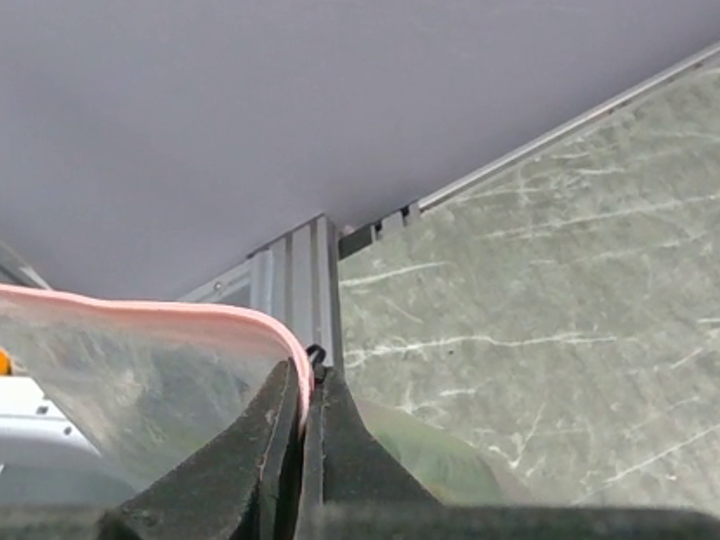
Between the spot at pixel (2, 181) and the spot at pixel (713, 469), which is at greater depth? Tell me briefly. Farther: the spot at pixel (2, 181)
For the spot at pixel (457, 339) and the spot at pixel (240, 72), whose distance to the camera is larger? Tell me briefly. I'd go with the spot at pixel (240, 72).
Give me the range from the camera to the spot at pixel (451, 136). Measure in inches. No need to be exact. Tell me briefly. Looks like 27 in.
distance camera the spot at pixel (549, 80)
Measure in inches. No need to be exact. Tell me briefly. Its depth is about 26 in.
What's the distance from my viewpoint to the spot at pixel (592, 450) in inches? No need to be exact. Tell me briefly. Somewhere near 17 in.
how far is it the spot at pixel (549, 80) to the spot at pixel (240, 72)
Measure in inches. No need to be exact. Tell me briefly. Just about 10 in.
